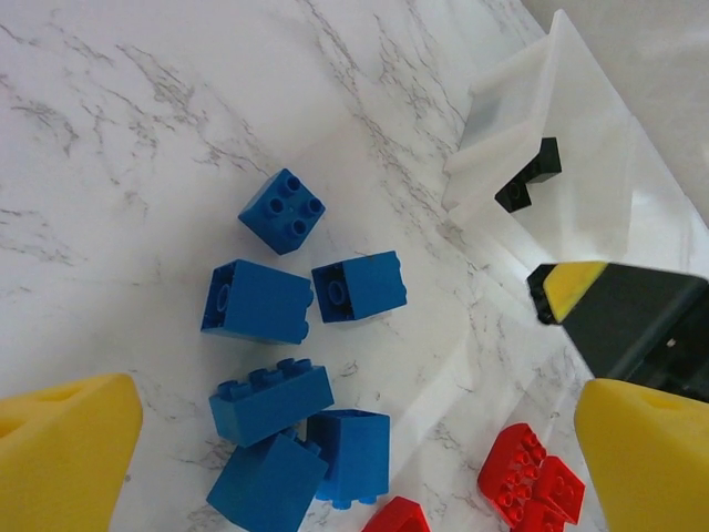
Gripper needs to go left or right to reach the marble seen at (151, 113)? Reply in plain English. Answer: The marble seen at (151, 113)? left.
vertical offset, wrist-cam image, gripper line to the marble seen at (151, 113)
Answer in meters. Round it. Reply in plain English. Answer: A correction of 0.03 metres up.
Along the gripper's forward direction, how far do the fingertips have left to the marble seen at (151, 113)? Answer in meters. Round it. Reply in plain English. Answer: The marble seen at (151, 113) is 0.15 metres ahead.
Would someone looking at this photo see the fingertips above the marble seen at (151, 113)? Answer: No.
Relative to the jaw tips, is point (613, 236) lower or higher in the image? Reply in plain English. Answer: In the image, point (613, 236) appears higher than the jaw tips.
